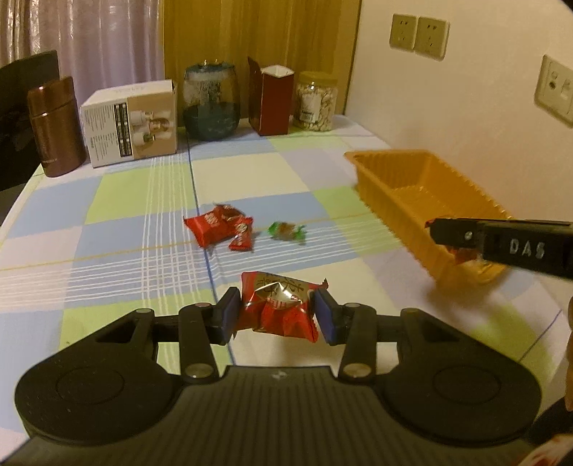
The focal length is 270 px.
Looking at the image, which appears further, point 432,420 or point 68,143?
point 68,143

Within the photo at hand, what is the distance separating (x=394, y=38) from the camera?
478mm

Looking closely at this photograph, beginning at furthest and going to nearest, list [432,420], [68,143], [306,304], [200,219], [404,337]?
[68,143] → [200,219] → [306,304] → [404,337] → [432,420]

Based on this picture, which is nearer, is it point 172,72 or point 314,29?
point 172,72

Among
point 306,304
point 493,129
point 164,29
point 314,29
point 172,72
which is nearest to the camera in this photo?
point 306,304

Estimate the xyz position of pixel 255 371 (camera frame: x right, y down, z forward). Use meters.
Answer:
(-0.008, 0.035, 0.062)

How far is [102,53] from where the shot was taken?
0.90 metres

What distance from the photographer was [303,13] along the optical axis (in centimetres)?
50.7

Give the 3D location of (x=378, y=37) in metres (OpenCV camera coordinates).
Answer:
(0.240, -0.494, 0.524)

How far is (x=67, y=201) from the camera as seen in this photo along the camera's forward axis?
34.5 centimetres

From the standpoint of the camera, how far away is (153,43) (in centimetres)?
97.7

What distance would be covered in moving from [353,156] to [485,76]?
0.31 m

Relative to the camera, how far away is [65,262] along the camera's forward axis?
0.26m

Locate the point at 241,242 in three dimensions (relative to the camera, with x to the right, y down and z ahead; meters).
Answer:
(-0.051, 0.010, 0.305)

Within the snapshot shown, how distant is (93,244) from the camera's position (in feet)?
0.95

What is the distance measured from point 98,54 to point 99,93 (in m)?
0.97

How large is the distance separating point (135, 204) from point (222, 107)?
26.7 centimetres

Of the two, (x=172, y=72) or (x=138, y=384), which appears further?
(x=172, y=72)

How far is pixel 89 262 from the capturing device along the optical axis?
26.6 cm

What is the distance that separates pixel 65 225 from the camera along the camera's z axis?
0.30 meters

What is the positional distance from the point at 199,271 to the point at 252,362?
11.9cm

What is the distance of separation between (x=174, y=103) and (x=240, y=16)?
28.4 cm

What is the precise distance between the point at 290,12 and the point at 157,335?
0.71 metres
